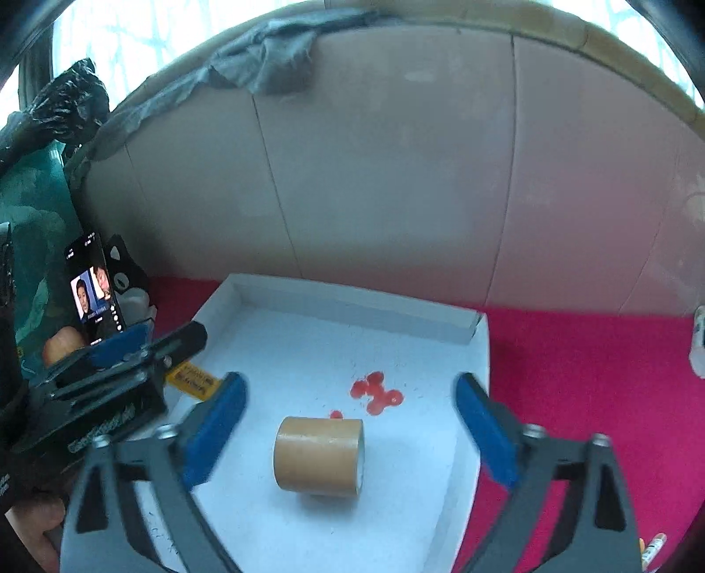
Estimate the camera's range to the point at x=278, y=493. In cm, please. The point at x=278, y=493 sits about 15.1 centimetres away.
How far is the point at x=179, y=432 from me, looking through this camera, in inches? 2.4 inches.
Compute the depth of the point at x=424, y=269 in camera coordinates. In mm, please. It's roughly 251 millimetres from the lens.
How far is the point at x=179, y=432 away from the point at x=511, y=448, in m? Close to 0.098 metres.
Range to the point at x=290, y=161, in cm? Roughly 20.3 centimetres.
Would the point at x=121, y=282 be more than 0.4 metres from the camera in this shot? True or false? false
